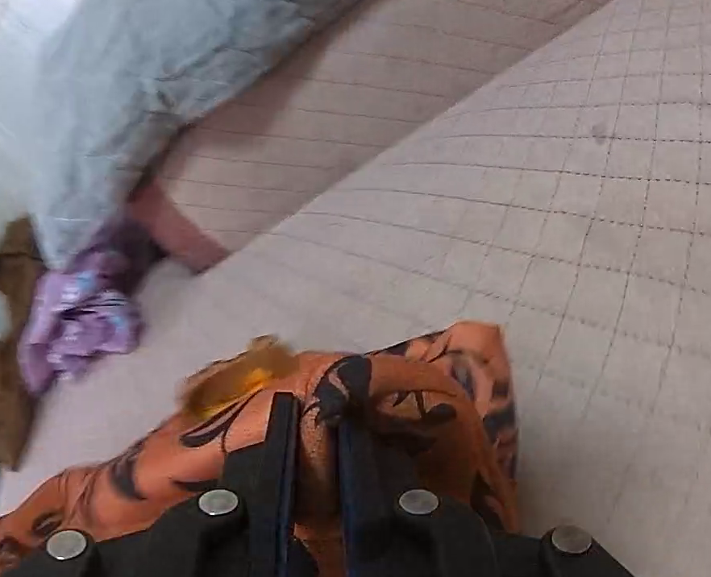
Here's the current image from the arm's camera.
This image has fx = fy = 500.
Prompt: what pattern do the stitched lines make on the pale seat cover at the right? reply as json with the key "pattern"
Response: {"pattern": "grid"}

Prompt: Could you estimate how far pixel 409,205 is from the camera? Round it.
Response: 39 cm

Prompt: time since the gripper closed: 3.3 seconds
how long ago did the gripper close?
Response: the gripper closed 3.3 seconds ago.

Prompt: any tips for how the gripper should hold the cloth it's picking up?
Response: pinch a fold firmly, lift slowly

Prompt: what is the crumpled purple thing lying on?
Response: it's lying on the pale stitched seat cover.

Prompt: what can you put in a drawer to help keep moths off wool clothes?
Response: cedar blocks or lavender

